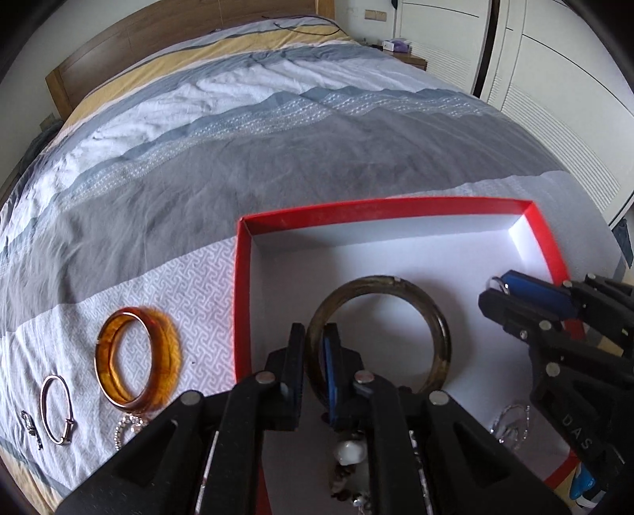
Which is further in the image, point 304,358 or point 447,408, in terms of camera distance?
point 304,358

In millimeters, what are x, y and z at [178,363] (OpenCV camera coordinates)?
(-82, 59, 123)

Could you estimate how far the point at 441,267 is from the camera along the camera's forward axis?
142 millimetres

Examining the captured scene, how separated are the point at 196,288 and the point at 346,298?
9.5 centimetres

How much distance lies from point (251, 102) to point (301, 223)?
0.954ft

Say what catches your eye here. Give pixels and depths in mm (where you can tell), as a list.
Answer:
- dark bangle [439, 336]
- bed [277, 158]: 204 mm
- amber bangle [139, 361]
- thin silver bangle [55, 410]
- red box [243, 301]: 107 mm
- beaded chain [126, 427]

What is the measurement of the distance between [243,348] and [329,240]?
0.078m

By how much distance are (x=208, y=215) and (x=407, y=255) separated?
0.480 ft

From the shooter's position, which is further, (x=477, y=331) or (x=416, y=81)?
(x=416, y=81)

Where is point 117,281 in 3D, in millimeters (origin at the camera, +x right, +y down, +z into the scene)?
(-158, 11, 149)

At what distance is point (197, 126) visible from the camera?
26.6 centimetres

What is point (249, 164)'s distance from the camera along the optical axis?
0.662 feet

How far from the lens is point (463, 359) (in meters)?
0.116

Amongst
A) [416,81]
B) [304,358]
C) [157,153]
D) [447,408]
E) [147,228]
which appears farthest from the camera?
[416,81]

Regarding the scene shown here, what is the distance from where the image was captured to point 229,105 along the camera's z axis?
299 mm

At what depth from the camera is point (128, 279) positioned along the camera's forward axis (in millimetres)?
149

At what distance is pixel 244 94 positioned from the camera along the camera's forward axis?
0.319 meters

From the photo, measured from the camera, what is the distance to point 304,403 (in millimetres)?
110
